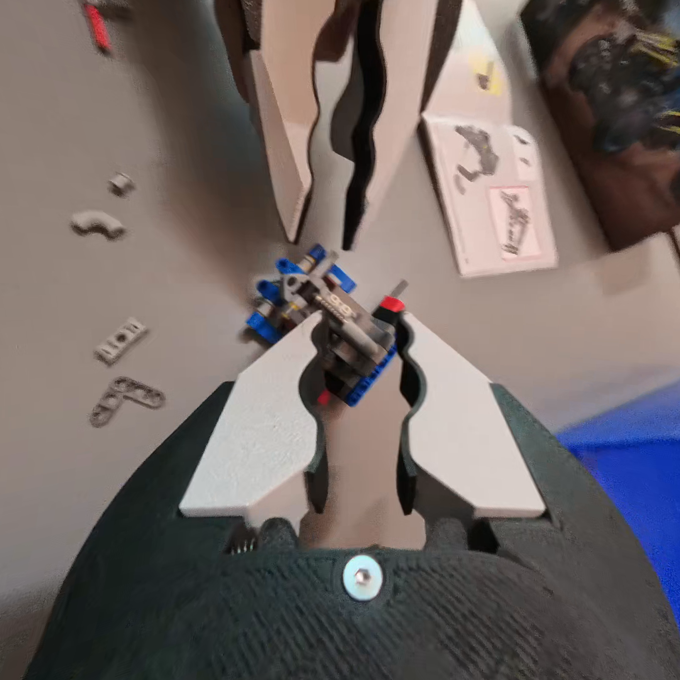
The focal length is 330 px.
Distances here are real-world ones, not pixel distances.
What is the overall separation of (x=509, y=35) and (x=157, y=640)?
1.561ft

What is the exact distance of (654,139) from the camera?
0.250 m

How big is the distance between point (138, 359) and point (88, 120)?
0.429ft

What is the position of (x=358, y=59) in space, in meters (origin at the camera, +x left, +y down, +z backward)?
(-0.009, -0.119, -0.144)

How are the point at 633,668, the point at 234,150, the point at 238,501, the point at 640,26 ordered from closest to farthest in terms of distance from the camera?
the point at 633,668
the point at 238,501
the point at 234,150
the point at 640,26

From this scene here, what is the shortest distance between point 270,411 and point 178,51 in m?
0.242

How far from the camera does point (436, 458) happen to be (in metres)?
0.070

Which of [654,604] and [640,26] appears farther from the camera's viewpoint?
[640,26]

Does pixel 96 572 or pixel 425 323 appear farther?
pixel 425 323

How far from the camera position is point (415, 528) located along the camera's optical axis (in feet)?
0.629

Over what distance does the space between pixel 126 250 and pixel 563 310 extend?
1.012 feet

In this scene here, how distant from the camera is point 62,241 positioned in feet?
0.566

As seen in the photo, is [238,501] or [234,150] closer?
[238,501]

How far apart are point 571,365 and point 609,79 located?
24.0 centimetres

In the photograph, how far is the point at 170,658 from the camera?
0.141ft

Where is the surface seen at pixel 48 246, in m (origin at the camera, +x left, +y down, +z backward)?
(0.138, -0.044, -0.170)

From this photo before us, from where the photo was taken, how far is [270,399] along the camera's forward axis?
0.289 ft

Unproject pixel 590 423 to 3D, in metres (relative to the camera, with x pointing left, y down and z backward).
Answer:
(-0.189, 0.063, -0.237)

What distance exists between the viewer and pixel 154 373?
0.564 feet

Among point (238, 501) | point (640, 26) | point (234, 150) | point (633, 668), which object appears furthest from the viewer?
point (640, 26)

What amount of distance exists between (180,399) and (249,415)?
10.6 cm

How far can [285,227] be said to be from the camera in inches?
5.80

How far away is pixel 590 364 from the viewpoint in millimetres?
262
